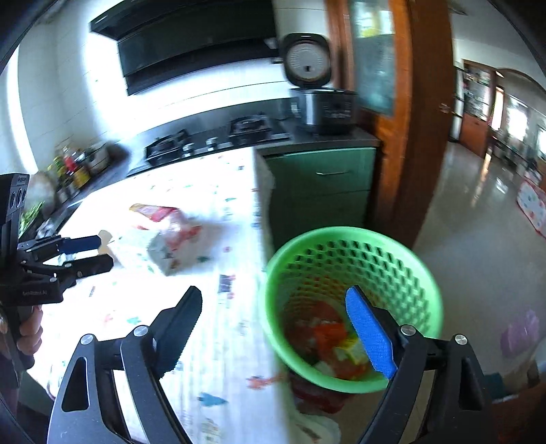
Along the viewing direction, how far away is point x=201, y=121? [centimeters] Format: JSON
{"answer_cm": 106.6}
which one is more distant point x=209, y=330 or point x=320, y=58
Format: JSON
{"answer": "point x=320, y=58"}
Of point x=166, y=153 and point x=419, y=88, which sits deeper in the scene? Format: JSON
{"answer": "point x=166, y=153"}
